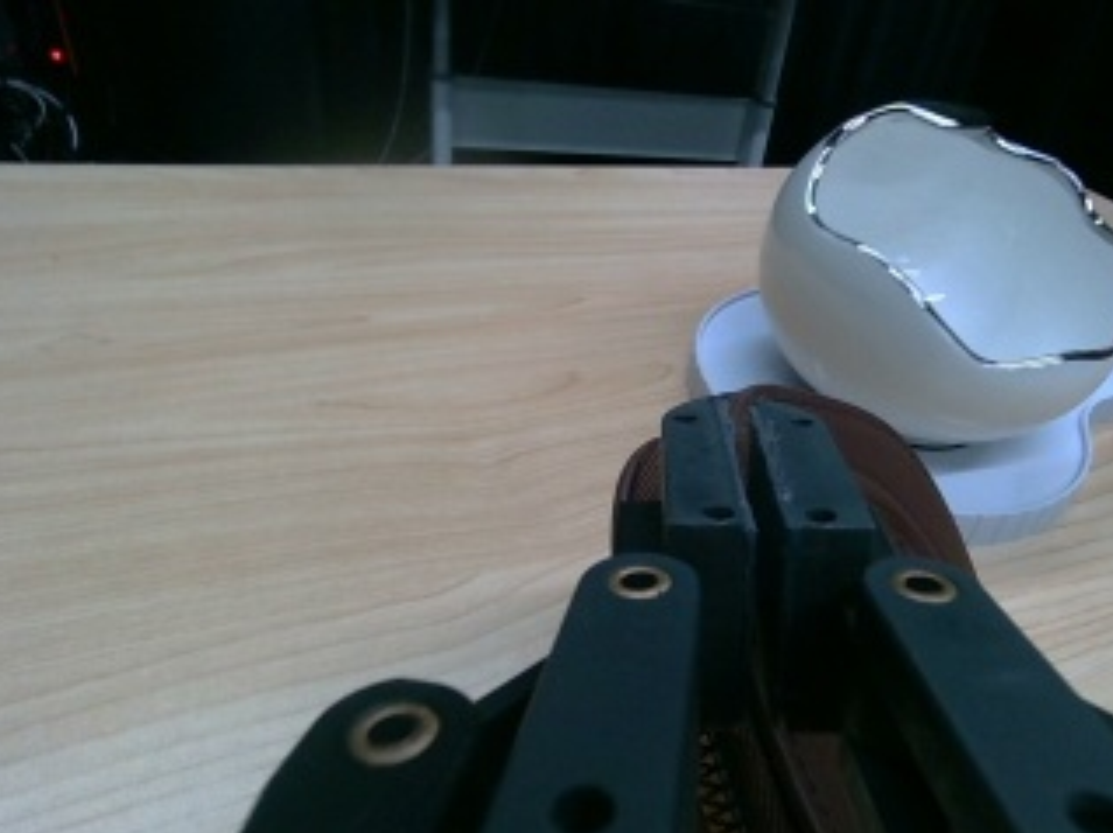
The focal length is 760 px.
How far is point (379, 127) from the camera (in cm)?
159.9
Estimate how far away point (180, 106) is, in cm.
151.5
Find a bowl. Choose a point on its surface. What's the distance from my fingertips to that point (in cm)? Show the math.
Where the fingertips would meet: pixel (726, 470), depth ≈ 11.4 cm
Bowl: pixel (953, 281), depth ≈ 33.7 cm
Forward = object depth - fingertip depth = 33.7 - 11.4 = 22.3 cm
Right of the fingertips ≈ 12.0 cm
Down from the fingertips ≈ -6.9 cm
Total distance = √(forward² + right² + down²) = √(22.3² + 12.0² + (-6.9)²) = 26.2 cm
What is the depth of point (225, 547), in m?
0.218
